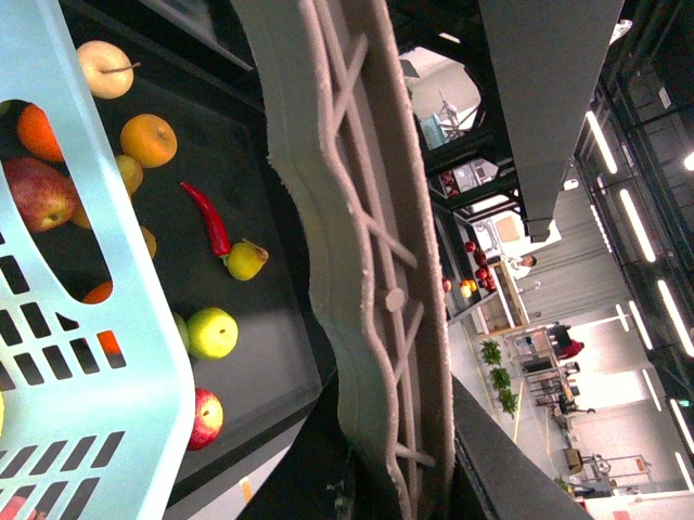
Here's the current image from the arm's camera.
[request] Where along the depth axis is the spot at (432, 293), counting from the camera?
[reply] 67mm.
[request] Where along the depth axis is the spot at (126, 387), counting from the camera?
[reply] 227mm.
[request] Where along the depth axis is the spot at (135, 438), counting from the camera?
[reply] 212mm.
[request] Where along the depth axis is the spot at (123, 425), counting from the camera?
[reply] 222mm.
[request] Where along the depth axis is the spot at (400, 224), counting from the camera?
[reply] 68mm.
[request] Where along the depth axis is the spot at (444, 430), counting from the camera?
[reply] 67mm.
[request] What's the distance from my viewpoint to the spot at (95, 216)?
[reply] 212mm.
